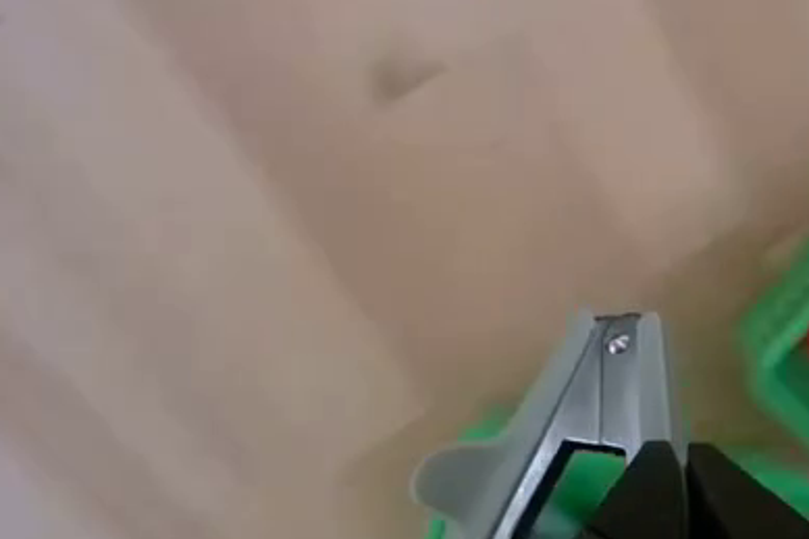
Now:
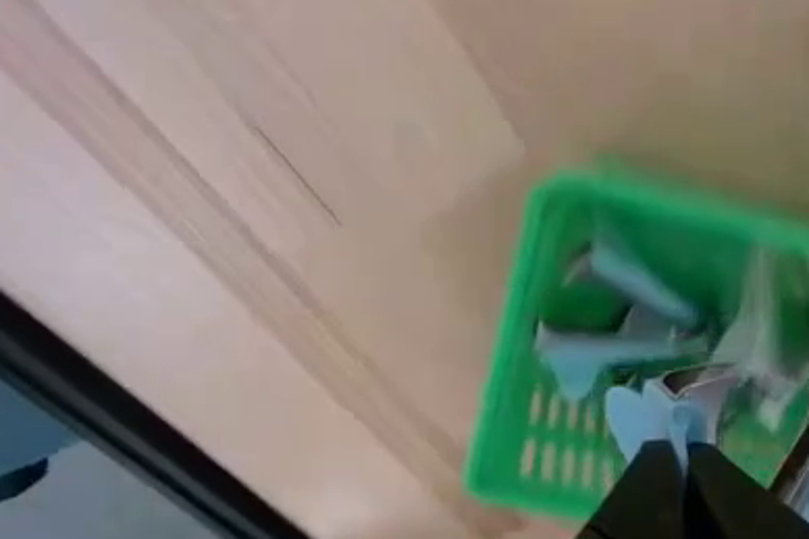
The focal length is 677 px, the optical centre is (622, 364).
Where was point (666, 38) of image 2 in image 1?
[539, 317]
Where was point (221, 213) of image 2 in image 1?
[135, 484]
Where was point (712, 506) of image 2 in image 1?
on the gripper
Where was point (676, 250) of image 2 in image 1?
hidden
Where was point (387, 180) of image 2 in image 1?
[303, 441]
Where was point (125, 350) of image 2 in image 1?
out of view
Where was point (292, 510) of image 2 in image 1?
out of view
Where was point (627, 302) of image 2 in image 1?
hidden
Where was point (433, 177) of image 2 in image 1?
[346, 436]
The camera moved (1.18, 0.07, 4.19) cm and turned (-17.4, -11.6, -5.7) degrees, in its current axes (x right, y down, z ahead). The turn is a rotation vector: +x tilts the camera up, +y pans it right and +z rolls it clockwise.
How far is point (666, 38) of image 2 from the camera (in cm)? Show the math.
Same point in image 1: (539, 317)
Lens distortion: small
With the camera's turn undone = (539, 317) rotated by (17.4, 11.6, 5.7) degrees = (693, 98)
Disparity in y = 98 - 38 = 60 px
Pixels from centre = 98 - 364 = -266 px
Depth = (focal length × move down - pixels from centre × move ahead) / disparity = (677 × 0.07 - (-266) × 4.19) / 60 = (47.39 - (-1114.54)) / 60 = 1161.93 / 60 = 19.4 cm
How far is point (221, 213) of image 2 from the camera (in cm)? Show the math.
Same point in image 1: (135, 484)
Lens distortion: small
With the camera's turn undone = (135, 484) rotated by (17.4, 11.6, 5.7) degrees = (319, 237)
Disparity in x = 319 - 221 = 98 px
Pixels from centre = 319 - 622 = -303 px
Depth = (focal length × move right - pixels from centre × move ahead) / disparity = (677 × 1.18 - (-303) × 4.19) / 98 = (798.86 - (-1269.57)) / 98 = 2068.43 / 98 = 21.1 cm
